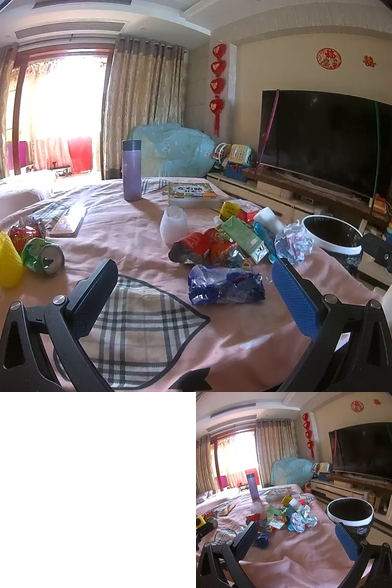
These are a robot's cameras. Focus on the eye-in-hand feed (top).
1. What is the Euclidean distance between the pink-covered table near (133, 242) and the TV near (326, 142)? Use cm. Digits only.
147.4
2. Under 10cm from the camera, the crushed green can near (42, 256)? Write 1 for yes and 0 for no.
0
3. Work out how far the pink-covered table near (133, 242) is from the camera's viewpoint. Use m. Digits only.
0.385
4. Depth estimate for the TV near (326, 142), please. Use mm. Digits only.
1148
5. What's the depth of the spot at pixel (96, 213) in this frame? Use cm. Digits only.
50.2
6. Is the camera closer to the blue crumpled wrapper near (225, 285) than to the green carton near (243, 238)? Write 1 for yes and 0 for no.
1
